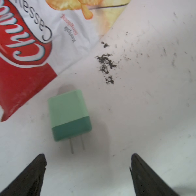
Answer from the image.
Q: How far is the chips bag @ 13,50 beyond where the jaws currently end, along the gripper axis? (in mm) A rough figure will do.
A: 84
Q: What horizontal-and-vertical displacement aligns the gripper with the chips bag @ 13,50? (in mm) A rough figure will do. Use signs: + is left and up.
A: [90, 73]
